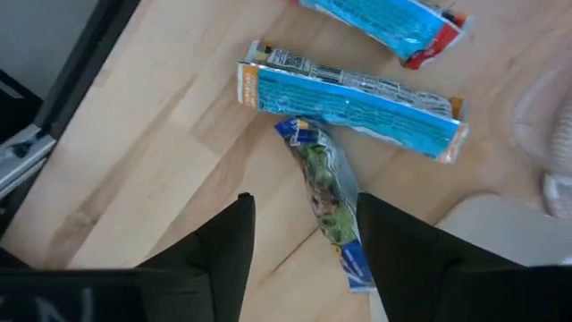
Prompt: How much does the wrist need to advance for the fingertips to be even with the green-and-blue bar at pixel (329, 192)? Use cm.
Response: 5.7

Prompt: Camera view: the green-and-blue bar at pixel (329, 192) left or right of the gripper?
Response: right

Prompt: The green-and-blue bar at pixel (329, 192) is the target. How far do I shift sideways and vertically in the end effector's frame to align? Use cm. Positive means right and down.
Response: [1.6, 2.3]

